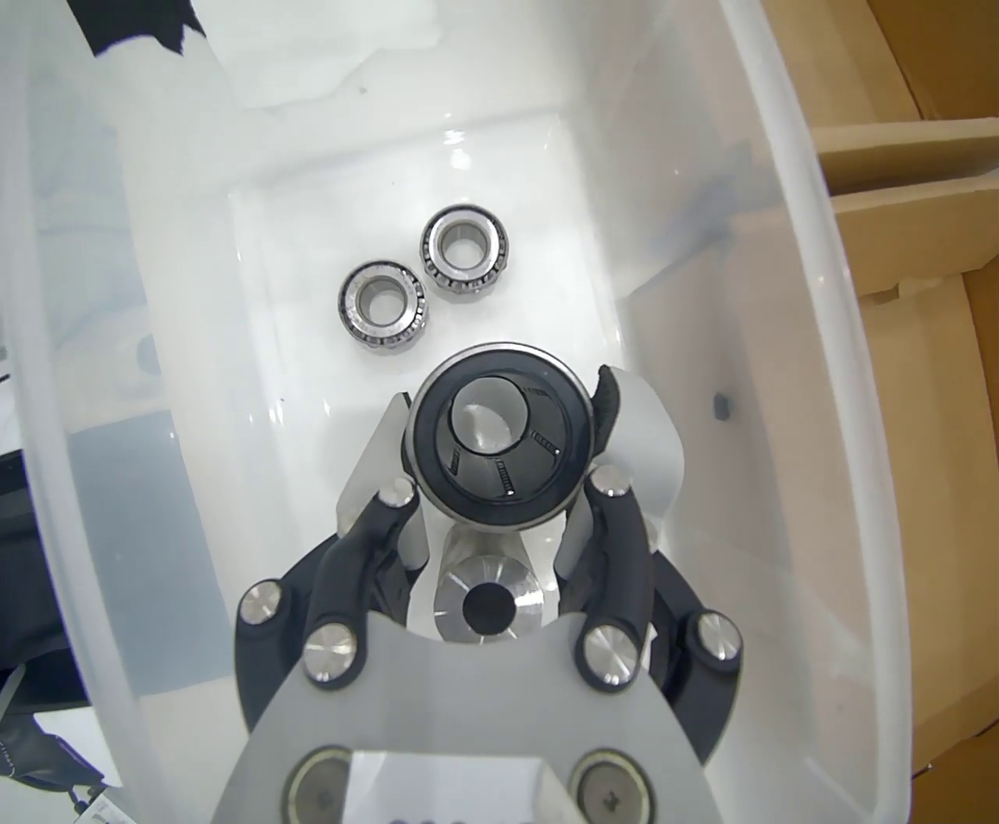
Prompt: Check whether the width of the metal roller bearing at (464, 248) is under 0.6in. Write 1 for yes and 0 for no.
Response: 0

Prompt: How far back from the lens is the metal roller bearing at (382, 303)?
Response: roughly 6.5in

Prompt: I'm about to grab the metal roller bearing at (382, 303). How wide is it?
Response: roughly 1.4in

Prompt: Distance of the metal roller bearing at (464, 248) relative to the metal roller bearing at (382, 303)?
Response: roughly 1.8in

